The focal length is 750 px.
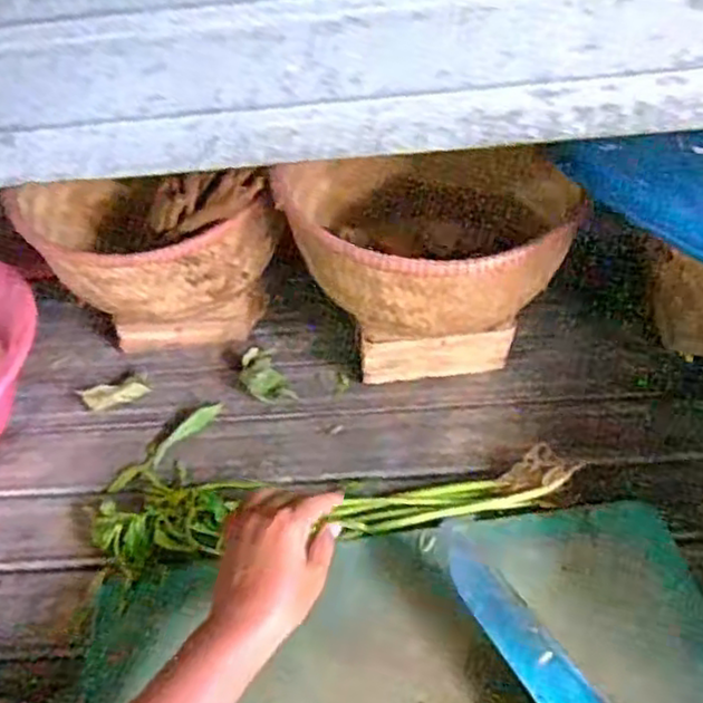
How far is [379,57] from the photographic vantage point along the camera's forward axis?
25.1 cm

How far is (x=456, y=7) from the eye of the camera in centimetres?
24.0

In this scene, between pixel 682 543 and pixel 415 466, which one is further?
pixel 415 466

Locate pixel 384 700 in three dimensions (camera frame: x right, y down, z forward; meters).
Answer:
(0.022, 0.235, 0.508)

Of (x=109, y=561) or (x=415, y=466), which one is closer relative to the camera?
(x=109, y=561)

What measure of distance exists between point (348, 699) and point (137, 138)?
399 millimetres

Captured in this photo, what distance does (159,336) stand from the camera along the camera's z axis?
0.82 metres

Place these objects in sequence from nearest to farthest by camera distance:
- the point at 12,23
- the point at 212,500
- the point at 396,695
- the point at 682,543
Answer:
the point at 12,23, the point at 396,695, the point at 682,543, the point at 212,500

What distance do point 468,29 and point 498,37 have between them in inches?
0.40

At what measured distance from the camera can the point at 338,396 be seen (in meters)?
0.74

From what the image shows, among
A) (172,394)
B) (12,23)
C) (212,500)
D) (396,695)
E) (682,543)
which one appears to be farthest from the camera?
(172,394)

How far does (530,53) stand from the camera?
0.25m

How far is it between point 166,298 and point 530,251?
0.33m

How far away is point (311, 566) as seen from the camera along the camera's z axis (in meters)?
0.52

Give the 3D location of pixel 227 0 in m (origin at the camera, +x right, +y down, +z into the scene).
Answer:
(-0.040, -0.113, 0.241)

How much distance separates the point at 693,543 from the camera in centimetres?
57.9

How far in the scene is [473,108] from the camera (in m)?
0.26

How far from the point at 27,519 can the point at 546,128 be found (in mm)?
586

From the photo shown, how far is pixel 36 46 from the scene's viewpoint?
0.25 metres

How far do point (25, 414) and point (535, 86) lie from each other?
2.160ft

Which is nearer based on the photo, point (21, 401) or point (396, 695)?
point (396, 695)

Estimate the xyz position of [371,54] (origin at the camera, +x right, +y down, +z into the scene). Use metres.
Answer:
(0.006, -0.099, 0.250)

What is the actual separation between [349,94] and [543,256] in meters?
0.36
